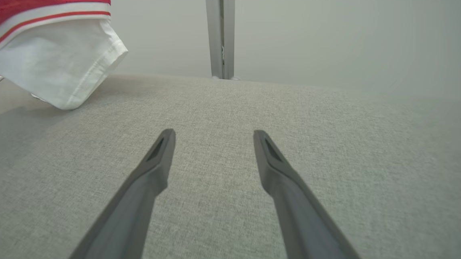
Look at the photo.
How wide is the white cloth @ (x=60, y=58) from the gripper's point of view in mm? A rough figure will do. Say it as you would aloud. One hundred thirty-one millimetres
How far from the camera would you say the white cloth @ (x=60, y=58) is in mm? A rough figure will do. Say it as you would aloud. Two hundred forty millimetres
